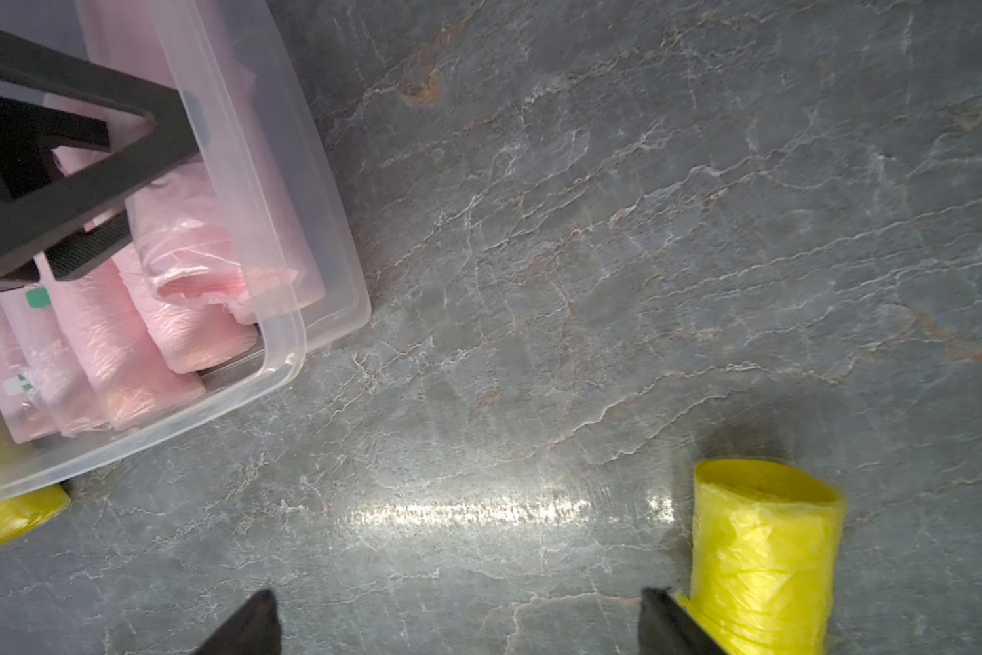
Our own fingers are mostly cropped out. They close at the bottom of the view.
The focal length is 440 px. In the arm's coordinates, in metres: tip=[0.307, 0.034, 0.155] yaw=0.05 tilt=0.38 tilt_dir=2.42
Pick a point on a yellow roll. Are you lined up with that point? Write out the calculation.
Yellow roll: pixel (764, 570)
Going straight down, the gripper lands at: (532, 416)
Error right in the image ≈ 0.093 m
Error up in the image ≈ -0.034 m
Image right, in the arm's axes = (cos(yaw), sin(yaw)) = (cos(0.05), sin(0.05)) = (0.999, 0.050)
Image up, in the arm's axes = (-sin(yaw), cos(yaw)) = (-0.050, 0.999)
Move = error right × image right + error up × image up = 0.093 × (0.999, 0.050) + (-0.034) × (-0.050, 0.999) = (0.095, -0.029) m
Goal = tip + move = (0.307, 0.034) + (0.095, -0.029) = (0.402, 0.005) m
Distance to move = √(0.095² + (-0.029)²) = 0.099 m
Lined up (within 0.02 m)? 0.099 ≥ 0.02, so no
